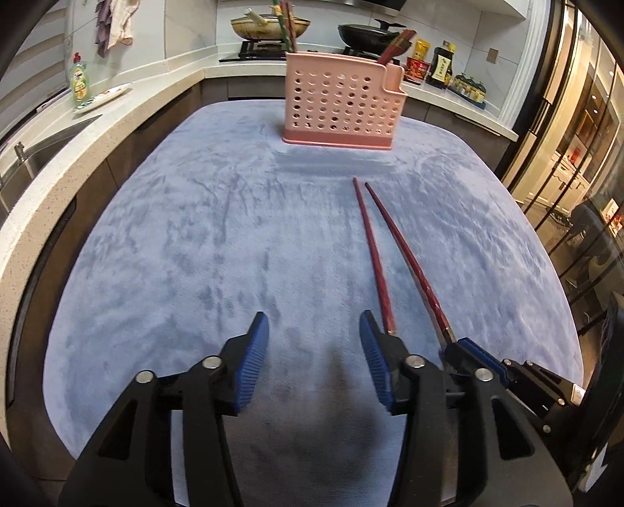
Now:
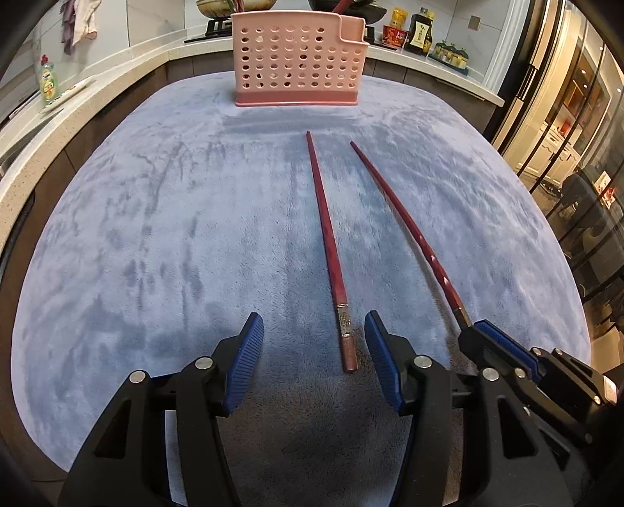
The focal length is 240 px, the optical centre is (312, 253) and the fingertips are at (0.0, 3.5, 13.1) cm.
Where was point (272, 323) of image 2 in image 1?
[340, 344]
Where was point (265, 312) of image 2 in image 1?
[334, 335]
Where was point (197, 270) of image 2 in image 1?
[274, 300]
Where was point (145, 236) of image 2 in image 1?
[218, 265]
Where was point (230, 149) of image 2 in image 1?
[288, 189]
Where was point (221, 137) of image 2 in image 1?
[277, 174]
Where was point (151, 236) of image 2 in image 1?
[224, 265]
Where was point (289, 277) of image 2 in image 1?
[351, 309]
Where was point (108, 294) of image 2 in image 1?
[183, 314]
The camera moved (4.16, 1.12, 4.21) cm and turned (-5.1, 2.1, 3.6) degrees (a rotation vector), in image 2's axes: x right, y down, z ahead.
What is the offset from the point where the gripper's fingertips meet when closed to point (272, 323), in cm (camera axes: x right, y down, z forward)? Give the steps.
Match in image 1: (340, 344)
Lens distortion: small
With the camera's turn undone = (340, 344) rotated by (5.1, -2.1, -3.6) degrees = (335, 318)
Disparity in x = 335 − 272 = 63 px
Pixels from centre = 335 − 312 = 23 px
Depth = (focal length × move right − pixels from centre × move ahead) ÷ disparity = (240 × 4.16 − 23 × 4.21) ÷ 63 = (998.4 − 96.83) ÷ 63 = 901.57 ÷ 63 = 14.3 cm
Right of the camera ≈ -2.5 cm
Down from the camera ≈ 4.4 cm
Offset = (right, down, depth) − fingertips = (-2.5, 4.4, 14.3) − (0.0, 3.5, 13.1) = (-2.5, 0.9, 1.2) cm
Between the fingers? maybe
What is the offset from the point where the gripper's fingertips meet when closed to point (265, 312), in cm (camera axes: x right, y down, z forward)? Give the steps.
Match in image 1: (334, 335)
Lens distortion: small
With the camera's turn undone = (334, 335) rotated by (5.1, -2.1, -3.6) degrees = (329, 310)
Disparity in x = 329 − 265 = 64 px
Pixels from centre = 329 − 312 = 17 px
Depth = (focal length × move right − pixels from centre × move ahead) ÷ disparity = (240 × 4.16 − 17 × 4.21) ÷ 64 = (998.4 − 71.57) ÷ 64 = 926.83 ÷ 64 = 14.5 cm
Right of the camera ≈ -3.0 cm
Down from the camera ≈ 3.7 cm
Offset = (right, down, depth) − fingertips = (-3.0, 3.7, 14.5) − (0.0, 3.5, 13.1) = (-3.0, 0.2, 1.4) cm
Between the fingers? maybe
